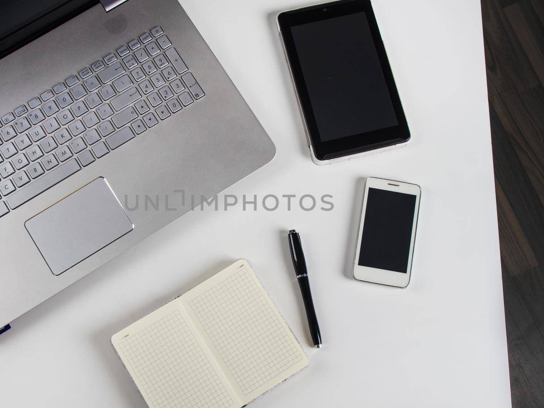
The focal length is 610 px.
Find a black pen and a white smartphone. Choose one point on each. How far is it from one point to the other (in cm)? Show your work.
Black pen: pixel (304, 283), depth ≈ 71.5 cm
White smartphone: pixel (387, 232), depth ≈ 72.4 cm
Difference across the image ≈ 11.5 cm
Depth difference = 72.4 − 71.5 = 0.9 cm
Straight-line distance = √(difference across the image² + depth difference²) = √(11.5² + 0.9²) = 11.5 cm
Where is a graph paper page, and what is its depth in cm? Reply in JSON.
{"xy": [244, 331], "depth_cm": 69.6}
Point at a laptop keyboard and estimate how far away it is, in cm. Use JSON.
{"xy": [55, 136], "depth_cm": 70.5}
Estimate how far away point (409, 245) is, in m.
0.721
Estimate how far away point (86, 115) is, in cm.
70.9
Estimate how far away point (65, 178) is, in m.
0.699
